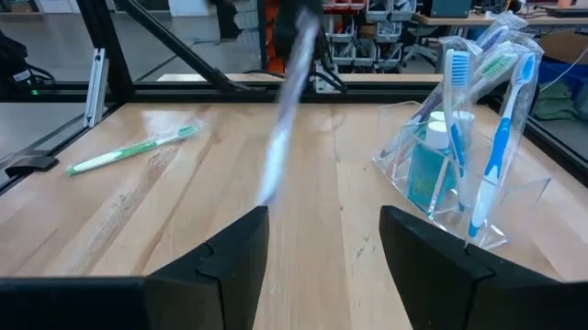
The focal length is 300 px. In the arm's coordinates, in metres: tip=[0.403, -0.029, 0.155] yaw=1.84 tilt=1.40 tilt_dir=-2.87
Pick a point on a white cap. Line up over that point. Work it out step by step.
White cap: pixel (435, 138)
Going straight down, the gripper lands: below the image
Error right in the image ≈ 0.128 m
Error up in the image ≈ 0.185 m
Image right, in the arm's axes = (cos(yaw), sin(yaw)) = (cos(1.84), sin(1.84)) = (-0.266, 0.964)
Image up, in the arm's axes = (-sin(yaw), cos(yaw)) = (-0.964, -0.266)
Move = error right × image right + error up × image up = 0.128 × (-0.266, 0.964) + 0.185 × (-0.964, -0.266) = (-0.212, 0.074) m
New position = tip + move = (0.403, -0.029) + (-0.212, 0.074) = (0.191, 0.045) m
Distance to move = √((-0.212)² + 0.074²) = 0.225 m
Lined up to begin with (within 0.02 m)? 0.225 ≥ 0.02, so no
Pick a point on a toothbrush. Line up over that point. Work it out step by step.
Toothbrush: pixel (186, 131)
Going straight down, the gripper lands: below the image
Error right in the image ≈ -0.191 m
Error up in the image ≈ 0.360 m
Image right, in the arm's axes = (cos(yaw), sin(yaw)) = (cos(1.84), sin(1.84)) = (-0.266, 0.964)
Image up, in the arm's axes = (-sin(yaw), cos(yaw)) = (-0.964, -0.266)
Move = error right × image right + error up × image up = -0.191 × (-0.266, 0.964) + 0.360 × (-0.964, -0.266) = (-0.296, -0.280) m
New position = tip + move = (0.403, -0.029) + (-0.296, -0.280) = (0.107, -0.309) m
Distance to move = √((-0.296)² + (-0.280)²) = 0.407 m
Lined up to begin with (within 0.02 m)? 0.407 ≥ 0.02, so no
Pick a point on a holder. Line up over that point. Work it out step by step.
Holder: pixel (527, 179)
Going straight down, the gripper lands: below the image
Error right in the image ≈ 0.284 m
Error up in the image ≈ 0.233 m
Image right, in the arm's axes = (cos(yaw), sin(yaw)) = (cos(1.84), sin(1.84)) = (-0.266, 0.964)
Image up, in the arm's axes = (-sin(yaw), cos(yaw)) = (-0.964, -0.266)
Move = error right × image right + error up × image up = 0.284 × (-0.266, 0.964) + 0.233 × (-0.964, -0.266) = (-0.300, 0.212) m
New position = tip + move = (0.403, -0.029) + (-0.300, 0.212) = (0.103, 0.183) m
Distance to move = √((-0.300)² + 0.212²) = 0.367 m
Lined up to begin with (within 0.02 m)? 0.367 ≥ 0.02, so no
